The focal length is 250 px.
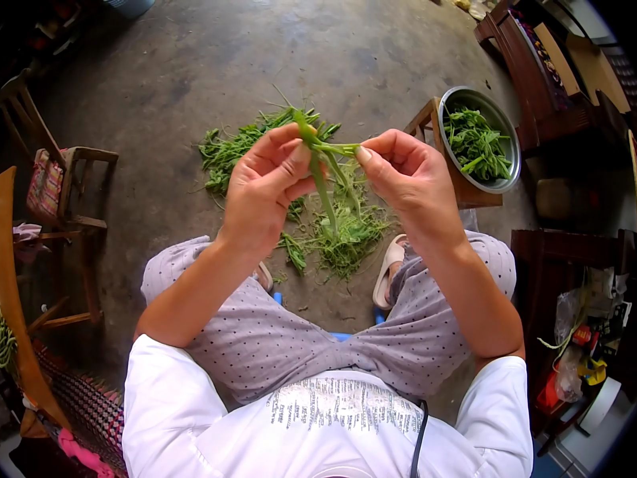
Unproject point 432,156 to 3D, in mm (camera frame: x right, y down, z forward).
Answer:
(96, -68, 181)

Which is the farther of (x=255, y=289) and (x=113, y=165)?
(x=113, y=165)

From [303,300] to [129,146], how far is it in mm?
940

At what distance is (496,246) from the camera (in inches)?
11.36

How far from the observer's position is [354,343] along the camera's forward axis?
0.44m

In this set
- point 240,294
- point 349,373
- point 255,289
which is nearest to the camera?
point 349,373

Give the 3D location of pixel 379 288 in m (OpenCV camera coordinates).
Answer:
(0.194, 0.157, 0.752)

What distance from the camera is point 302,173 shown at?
199 mm

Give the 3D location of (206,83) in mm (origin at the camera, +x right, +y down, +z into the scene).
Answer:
(-422, -609, 739)

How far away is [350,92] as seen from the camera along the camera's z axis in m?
0.76

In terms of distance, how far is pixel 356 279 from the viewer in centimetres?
80.3

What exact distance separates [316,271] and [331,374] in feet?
1.40

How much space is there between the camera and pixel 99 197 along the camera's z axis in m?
0.72

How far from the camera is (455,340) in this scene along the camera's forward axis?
308mm

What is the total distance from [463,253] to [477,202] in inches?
17.46

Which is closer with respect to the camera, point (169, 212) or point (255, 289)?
point (255, 289)

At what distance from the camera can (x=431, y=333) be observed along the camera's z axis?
339 millimetres

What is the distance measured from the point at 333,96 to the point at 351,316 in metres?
0.77

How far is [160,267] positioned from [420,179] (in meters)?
0.36

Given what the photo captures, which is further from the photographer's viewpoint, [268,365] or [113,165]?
[113,165]

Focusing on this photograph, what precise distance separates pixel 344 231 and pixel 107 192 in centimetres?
96.7

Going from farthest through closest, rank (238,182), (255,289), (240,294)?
(255,289) > (240,294) > (238,182)

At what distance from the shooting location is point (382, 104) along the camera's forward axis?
0.77 metres
